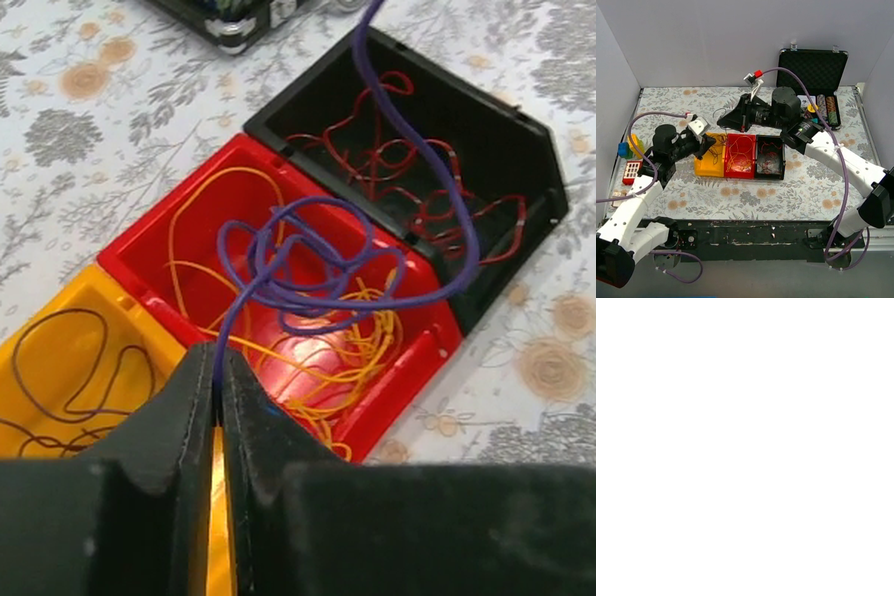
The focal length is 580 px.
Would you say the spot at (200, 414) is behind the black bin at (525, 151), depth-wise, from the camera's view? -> No.
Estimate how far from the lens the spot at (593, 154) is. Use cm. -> 45.4
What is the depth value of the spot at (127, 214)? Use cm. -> 41.5
